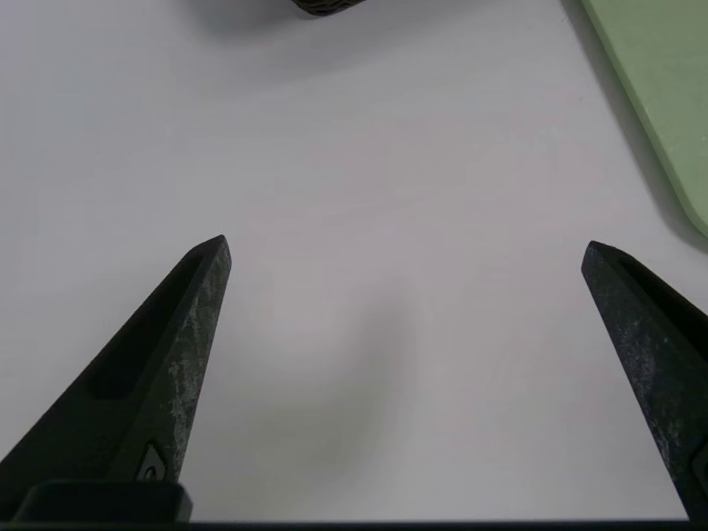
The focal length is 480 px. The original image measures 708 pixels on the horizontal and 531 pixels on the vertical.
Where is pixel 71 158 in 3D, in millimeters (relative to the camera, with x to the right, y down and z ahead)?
(-192, -73, 328)

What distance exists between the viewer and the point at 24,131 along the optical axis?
0.344m

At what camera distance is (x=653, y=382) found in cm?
9.2

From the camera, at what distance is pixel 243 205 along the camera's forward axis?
0.289m

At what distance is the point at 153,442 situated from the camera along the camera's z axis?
7.7cm

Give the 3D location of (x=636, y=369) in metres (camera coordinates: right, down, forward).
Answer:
(0.060, 0.022, 0.098)

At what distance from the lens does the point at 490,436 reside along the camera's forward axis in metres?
0.221

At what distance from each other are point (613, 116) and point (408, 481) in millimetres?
227

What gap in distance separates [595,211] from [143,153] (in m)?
0.280

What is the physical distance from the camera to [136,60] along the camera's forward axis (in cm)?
34.9

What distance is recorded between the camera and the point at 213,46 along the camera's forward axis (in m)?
0.340

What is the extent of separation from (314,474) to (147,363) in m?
0.172

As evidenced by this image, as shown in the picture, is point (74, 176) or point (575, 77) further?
point (74, 176)

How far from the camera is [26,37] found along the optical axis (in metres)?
0.379

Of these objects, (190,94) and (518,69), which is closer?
(518,69)

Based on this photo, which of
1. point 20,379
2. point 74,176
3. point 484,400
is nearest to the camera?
point 484,400

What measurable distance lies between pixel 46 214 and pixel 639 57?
38.1cm

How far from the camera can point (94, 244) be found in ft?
0.982

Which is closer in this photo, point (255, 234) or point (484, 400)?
point (484, 400)

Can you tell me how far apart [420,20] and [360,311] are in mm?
201

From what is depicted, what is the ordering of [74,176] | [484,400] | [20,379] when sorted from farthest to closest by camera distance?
[74,176], [20,379], [484,400]

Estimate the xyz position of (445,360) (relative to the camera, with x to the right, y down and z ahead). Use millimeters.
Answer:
(46, 47, 237)

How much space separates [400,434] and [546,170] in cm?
16.2
